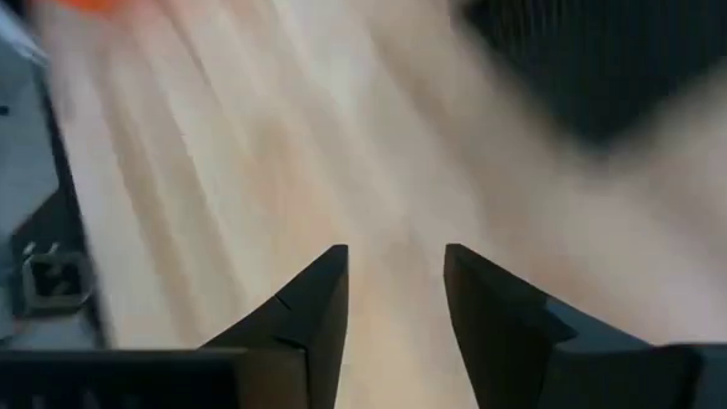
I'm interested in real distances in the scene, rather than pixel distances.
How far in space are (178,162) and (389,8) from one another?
222mm

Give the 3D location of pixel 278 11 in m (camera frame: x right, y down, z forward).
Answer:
(-0.073, -0.166, 0.345)

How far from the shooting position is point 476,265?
9.1 cm

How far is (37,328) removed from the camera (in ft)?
1.097

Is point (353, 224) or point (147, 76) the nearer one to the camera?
point (353, 224)

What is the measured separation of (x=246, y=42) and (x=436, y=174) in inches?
8.53

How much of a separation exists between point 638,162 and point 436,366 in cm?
15.6

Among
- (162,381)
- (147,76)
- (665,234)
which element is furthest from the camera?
(147,76)

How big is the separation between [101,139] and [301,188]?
0.260 meters

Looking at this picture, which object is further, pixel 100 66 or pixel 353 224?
pixel 100 66

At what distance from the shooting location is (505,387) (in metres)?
0.073

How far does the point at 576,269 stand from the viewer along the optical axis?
21.2cm

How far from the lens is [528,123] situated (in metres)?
0.237

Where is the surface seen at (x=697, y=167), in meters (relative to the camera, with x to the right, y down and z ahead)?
(0.168, -0.019, 0.198)

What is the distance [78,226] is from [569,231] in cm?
43.5

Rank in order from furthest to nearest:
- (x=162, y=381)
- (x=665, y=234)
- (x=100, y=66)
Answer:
(x=100, y=66) → (x=665, y=234) → (x=162, y=381)

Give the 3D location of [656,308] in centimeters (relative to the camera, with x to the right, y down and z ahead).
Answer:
(14.4, 5.1, 19.5)

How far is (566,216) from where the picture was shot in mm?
220

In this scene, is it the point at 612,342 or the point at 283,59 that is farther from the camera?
the point at 283,59

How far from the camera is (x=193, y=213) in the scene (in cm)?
33.9

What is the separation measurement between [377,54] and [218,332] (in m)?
0.238

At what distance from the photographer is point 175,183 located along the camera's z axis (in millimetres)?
355

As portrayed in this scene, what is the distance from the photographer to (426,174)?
259 millimetres
